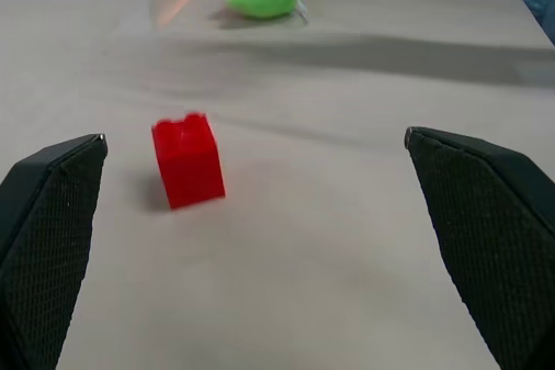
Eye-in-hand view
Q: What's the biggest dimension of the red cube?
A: Somewhere around 4.5 centimeters.
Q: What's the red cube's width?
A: Around 3.0 centimeters across.
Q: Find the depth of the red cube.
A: I'd say 21.8 centimeters.
